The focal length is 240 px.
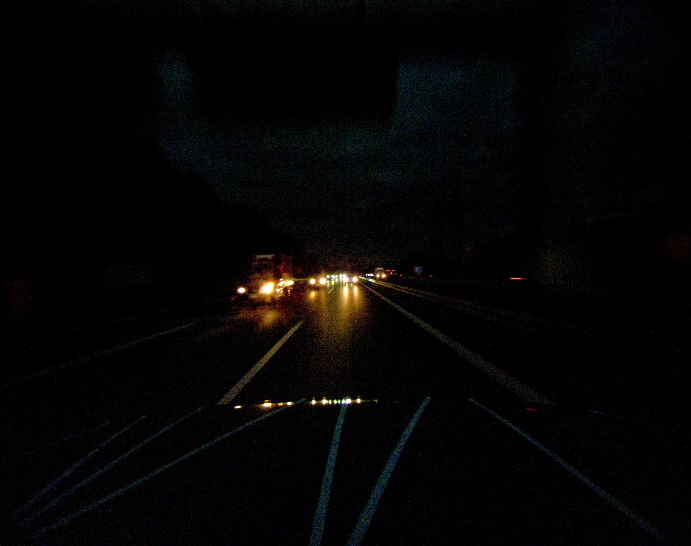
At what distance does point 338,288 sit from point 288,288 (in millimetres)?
8786

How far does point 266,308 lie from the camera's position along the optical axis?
1263 cm

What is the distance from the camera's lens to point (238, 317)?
10.1m

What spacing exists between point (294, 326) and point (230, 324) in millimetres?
2539

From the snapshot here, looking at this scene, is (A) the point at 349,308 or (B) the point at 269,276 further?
(B) the point at 269,276

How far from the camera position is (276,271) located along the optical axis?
14587 mm

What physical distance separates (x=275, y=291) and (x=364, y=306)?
555cm

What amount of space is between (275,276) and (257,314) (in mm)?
3921

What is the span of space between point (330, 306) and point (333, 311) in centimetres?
182

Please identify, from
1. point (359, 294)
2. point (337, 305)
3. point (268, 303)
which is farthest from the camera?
point (359, 294)

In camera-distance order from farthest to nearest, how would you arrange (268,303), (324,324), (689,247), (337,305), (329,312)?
(689,247) > (268,303) > (337,305) > (329,312) > (324,324)

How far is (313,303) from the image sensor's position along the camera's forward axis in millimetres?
13564

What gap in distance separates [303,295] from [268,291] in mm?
5682

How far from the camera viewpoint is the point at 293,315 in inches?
397

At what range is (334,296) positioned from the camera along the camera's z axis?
1764cm

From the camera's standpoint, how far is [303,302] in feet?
46.8

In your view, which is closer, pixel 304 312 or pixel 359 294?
pixel 304 312

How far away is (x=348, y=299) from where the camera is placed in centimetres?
1517

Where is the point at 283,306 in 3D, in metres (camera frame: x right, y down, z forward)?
(-3.39, 1.64, 12.96)

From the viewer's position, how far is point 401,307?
11.6 meters

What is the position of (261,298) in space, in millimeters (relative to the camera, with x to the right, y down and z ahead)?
(-4642, 1265, 13179)

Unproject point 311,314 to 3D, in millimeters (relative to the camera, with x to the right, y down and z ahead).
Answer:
(-1482, 1603, 10128)
